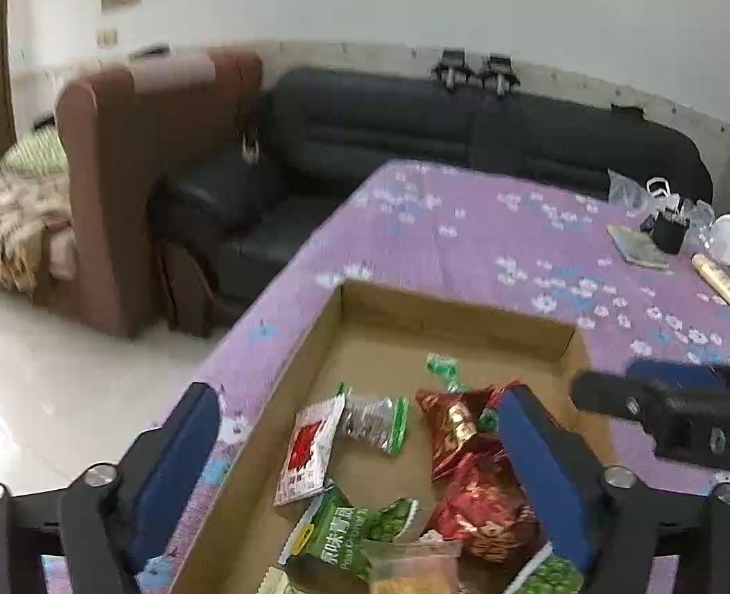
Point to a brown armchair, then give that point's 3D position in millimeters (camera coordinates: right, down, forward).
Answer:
[136, 168], at (-696, -380, 1117)

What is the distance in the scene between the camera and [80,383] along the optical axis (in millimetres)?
1159

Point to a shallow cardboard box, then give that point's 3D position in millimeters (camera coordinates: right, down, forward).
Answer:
(455, 315), at (73, 15, 338)

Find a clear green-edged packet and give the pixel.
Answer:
(376,420)

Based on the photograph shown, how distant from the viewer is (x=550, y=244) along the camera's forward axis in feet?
1.74

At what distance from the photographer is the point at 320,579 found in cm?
17.7

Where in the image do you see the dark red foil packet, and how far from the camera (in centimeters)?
(459, 429), 23.4 centimeters

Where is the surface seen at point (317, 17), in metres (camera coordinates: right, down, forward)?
(-0.200, -1.193, 1.536)

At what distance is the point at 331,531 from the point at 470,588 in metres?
0.08

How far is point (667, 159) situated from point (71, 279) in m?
2.26

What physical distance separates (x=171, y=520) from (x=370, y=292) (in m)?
0.28

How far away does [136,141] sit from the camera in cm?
107.3

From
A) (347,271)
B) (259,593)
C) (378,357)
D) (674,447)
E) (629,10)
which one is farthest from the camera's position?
(629,10)

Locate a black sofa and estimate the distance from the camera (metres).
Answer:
(470, 127), 1.412 metres

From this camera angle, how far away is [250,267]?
1.23m

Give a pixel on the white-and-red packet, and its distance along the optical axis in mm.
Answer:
[308, 452], 227 mm

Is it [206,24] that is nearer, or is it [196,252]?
[196,252]

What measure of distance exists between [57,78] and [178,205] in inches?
73.40

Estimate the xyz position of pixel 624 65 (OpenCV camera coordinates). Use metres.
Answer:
(1.090, -0.939, 1.330)

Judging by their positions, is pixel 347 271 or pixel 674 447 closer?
pixel 674 447

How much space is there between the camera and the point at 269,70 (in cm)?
170.1

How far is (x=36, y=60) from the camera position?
186.7cm

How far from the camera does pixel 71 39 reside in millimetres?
1761
